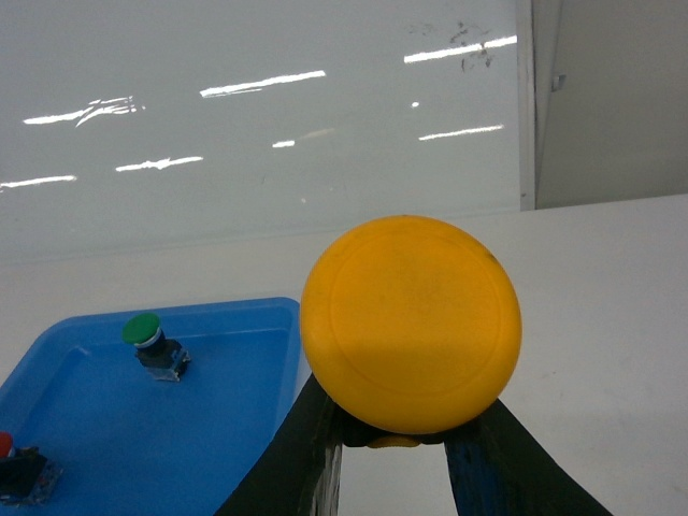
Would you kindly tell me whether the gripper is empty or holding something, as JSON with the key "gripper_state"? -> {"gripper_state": "holding something"}
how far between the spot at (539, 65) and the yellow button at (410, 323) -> 0.584 meters
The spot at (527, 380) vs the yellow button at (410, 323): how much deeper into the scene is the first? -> 0.328 meters
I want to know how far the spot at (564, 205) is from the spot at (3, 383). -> 0.752 meters
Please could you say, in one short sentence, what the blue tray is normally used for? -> It is normally used for holding or carrying small items.
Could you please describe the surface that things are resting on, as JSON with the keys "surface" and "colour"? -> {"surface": "flat tabletop", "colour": "white"}
